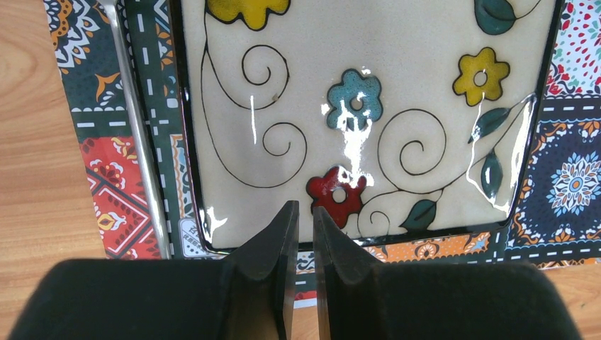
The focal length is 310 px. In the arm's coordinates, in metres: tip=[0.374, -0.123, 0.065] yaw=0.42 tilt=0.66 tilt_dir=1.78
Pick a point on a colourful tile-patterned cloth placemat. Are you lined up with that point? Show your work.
Colourful tile-patterned cloth placemat: pixel (551, 236)
Where the gripper would land if it went straight down: (294, 188)
Error right in the image ≈ 0.211 m
Error up in the image ≈ -0.050 m
Image right, in the arm's axes = (cos(yaw), sin(yaw)) = (cos(0.42), sin(0.42)) = (0.913, 0.408)
Image up, in the arm's axes = (-sin(yaw), cos(yaw)) = (-0.408, 0.913)
Move = error right × image right + error up × image up = 0.211 × (0.913, 0.408) + (-0.050) × (-0.408, 0.913) = (0.213, 0.040) m
Goal = tip + move = (0.374, -0.123) + (0.213, 0.040) = (0.587, -0.083) m
Distance to move = √(0.213² + 0.040²) = 0.217 m
Lined up (within 0.02 m)? 0.217 ≥ 0.02, so no
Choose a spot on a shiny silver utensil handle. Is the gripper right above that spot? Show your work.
Shiny silver utensil handle: pixel (136, 123)
Where the gripper would land if it went straight down: (294, 188)
Error right in the image ≈ -0.088 m
Error up in the image ≈ 0.039 m
Image right, in the arm's axes = (cos(yaw), sin(yaw)) = (cos(0.42), sin(0.42)) = (0.913, 0.408)
Image up, in the arm's axes = (-sin(yaw), cos(yaw)) = (-0.408, 0.913)
Move = error right × image right + error up × image up = -0.088 × (0.913, 0.408) + 0.039 × (-0.408, 0.913) = (-0.096, 0.000) m
Goal = tip + move = (0.374, -0.123) + (-0.096, 0.000) = (0.278, -0.123) m
Distance to move = √((-0.096)² + 0.000²) = 0.096 m
Lined up (within 0.02 m)? 0.096 ≥ 0.02, so no
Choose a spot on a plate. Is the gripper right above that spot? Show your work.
Plate: pixel (359, 106)
Where the gripper would land if it went straight down: (294, 188)
Error right in the image ≈ 0.038 m
Error up in the image ≈ 0.050 m
Image right, in the arm's axes = (cos(yaw), sin(yaw)) = (cos(0.42), sin(0.42)) = (0.913, 0.408)
Image up, in the arm's axes = (-sin(yaw), cos(yaw)) = (-0.408, 0.913)
Move = error right × image right + error up × image up = 0.038 × (0.913, 0.408) + 0.050 × (-0.408, 0.913) = (0.014, 0.061) m
Goal = tip + move = (0.374, -0.123) + (0.014, 0.061) = (0.388, -0.062) m
Distance to move = √(0.014² + 0.061²) = 0.063 m
Lined up (within 0.02 m)? 0.063 ≥ 0.02, so no
